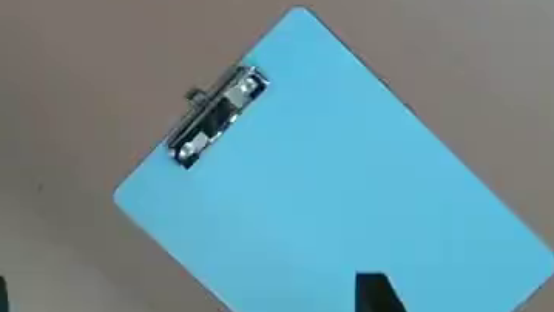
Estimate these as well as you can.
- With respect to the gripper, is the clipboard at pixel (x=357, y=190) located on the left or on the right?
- Right.
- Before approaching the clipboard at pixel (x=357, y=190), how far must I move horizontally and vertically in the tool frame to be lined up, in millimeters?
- Right by 120 millimeters and down by 84 millimeters.
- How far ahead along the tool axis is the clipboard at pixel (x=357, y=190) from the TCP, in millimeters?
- ~327 millimeters.
